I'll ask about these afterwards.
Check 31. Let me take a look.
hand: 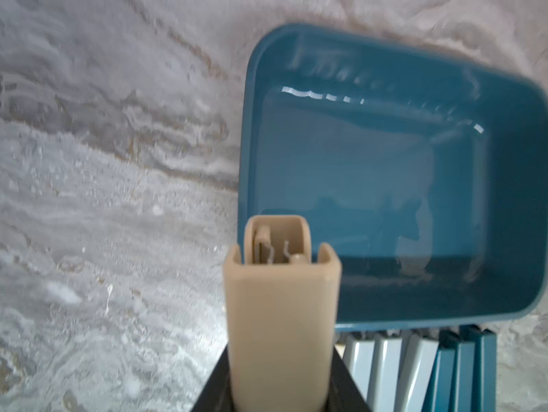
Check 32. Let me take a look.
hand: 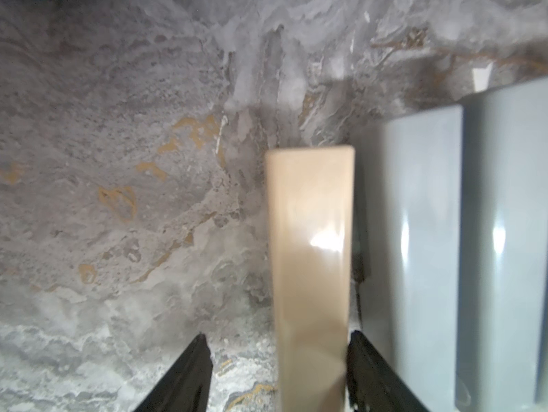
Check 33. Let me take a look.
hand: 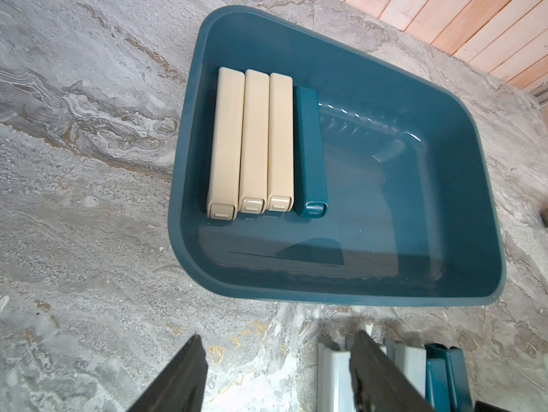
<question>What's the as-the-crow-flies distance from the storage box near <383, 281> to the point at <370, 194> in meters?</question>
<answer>0.101</answer>
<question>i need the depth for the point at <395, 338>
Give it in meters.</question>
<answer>0.260</answer>
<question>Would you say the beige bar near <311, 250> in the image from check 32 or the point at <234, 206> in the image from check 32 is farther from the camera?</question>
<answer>point at <234, 206> in the image from check 32</answer>
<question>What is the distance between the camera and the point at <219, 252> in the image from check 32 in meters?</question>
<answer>0.104</answer>
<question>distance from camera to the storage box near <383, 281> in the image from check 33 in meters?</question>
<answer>0.265</answer>
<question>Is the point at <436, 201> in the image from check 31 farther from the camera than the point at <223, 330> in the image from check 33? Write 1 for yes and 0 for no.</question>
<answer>1</answer>
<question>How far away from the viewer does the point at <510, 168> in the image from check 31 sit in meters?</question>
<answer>0.269</answer>
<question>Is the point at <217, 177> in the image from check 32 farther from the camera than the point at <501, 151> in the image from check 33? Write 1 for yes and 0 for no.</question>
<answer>0</answer>
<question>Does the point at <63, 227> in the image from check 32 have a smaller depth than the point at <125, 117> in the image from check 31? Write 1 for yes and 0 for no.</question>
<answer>1</answer>
